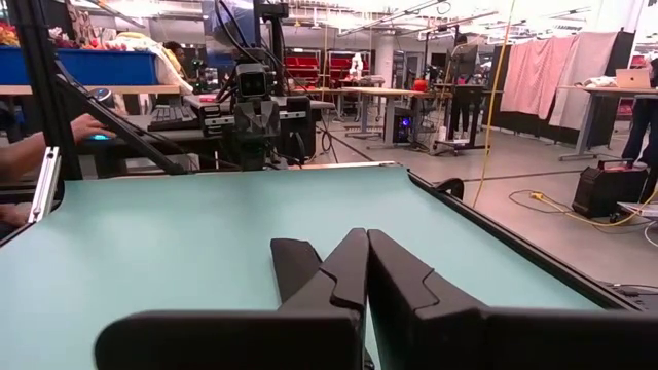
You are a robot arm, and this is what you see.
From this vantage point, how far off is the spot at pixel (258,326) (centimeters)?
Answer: 3.6 cm
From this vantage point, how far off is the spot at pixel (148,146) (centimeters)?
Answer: 68.5 cm
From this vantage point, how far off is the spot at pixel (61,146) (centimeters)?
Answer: 63.2 cm
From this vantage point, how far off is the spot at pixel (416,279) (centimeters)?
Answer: 7.1 cm
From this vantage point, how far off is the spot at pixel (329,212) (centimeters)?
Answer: 60.2 cm
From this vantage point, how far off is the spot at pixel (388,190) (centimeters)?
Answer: 70.2 cm
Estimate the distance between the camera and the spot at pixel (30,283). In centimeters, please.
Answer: 39.6 cm
